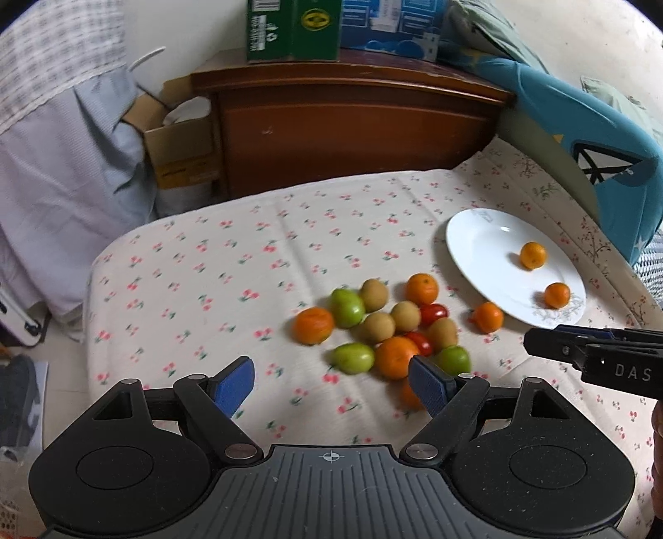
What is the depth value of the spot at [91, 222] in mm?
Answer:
417 mm
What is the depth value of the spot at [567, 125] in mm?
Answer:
303 mm
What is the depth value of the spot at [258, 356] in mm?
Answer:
243 mm
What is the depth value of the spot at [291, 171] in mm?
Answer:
439 mm
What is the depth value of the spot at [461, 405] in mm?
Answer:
78 mm
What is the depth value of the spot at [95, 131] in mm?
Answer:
344 mm
